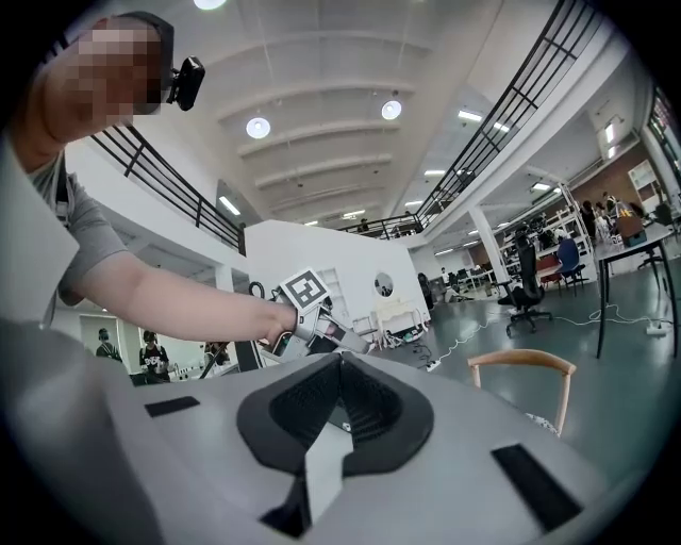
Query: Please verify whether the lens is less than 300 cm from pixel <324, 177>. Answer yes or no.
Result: No
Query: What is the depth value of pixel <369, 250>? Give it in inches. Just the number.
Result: 142.3
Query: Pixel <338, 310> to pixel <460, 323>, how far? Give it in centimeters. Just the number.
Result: 242.6
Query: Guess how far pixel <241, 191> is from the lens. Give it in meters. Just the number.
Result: 4.015
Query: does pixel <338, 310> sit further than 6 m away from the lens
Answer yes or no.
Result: No
